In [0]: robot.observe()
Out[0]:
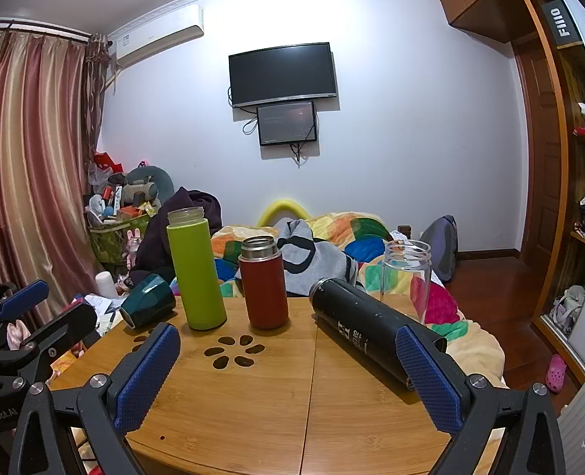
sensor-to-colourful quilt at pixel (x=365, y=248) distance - 880mm
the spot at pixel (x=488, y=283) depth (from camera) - 1455mm
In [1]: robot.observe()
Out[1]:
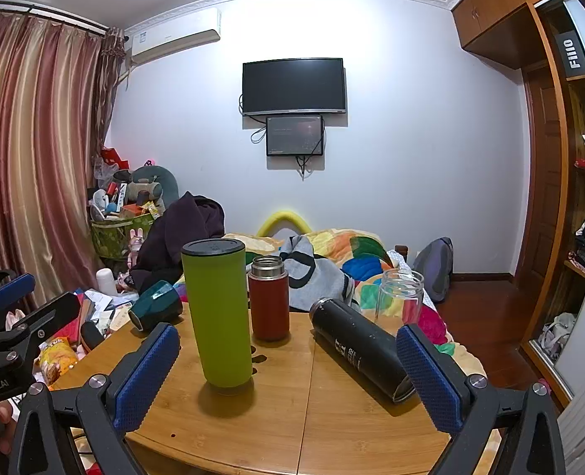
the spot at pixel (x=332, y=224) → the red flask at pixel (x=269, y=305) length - 1601mm
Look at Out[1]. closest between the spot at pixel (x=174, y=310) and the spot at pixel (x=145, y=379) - the spot at pixel (x=145, y=379)
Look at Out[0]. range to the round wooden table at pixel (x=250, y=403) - 221mm
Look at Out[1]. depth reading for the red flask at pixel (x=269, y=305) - 366mm
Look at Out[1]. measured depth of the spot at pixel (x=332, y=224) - 1919mm
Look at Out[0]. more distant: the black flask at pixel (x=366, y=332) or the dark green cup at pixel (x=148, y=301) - the dark green cup
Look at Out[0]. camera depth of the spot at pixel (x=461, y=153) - 1619mm
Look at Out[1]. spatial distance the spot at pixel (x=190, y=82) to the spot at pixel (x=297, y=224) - 1475mm
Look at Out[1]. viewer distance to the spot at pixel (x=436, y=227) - 1816mm
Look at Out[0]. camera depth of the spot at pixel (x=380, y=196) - 1804mm
